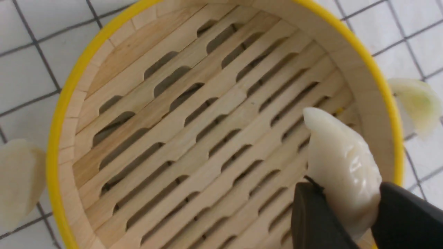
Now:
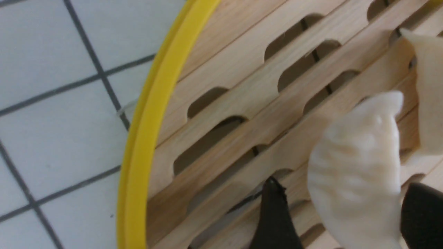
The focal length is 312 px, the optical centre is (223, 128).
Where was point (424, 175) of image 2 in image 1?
[251, 145]
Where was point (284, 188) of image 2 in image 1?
on the gripper
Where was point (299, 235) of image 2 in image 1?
on the gripper
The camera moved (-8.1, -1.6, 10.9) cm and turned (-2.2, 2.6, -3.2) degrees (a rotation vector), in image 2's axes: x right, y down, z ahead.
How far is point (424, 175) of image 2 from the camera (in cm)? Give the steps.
Same point in image 1: (251, 145)
Lens distortion: small
Corrected for the turn = (251, 145) rotated by (2.2, -2.6, 3.2) degrees = (236, 134)
Shift in x = 236 - 424 = -188 px
Pixels from centre = 236 - 223 = 13 px
Depth = (focal length * move right - pixels from centre * move ahead) / shift = (312 * (-8.1) - 13 * 10.9) / (-188) = (-2527.2 - 141.7) / (-188) = -2668.9 / (-188) = 14.2 cm
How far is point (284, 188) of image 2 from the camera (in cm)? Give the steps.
Same point in image 1: it moves with the camera, so can't triangulate
Depth by eye ≈ 10.6 cm
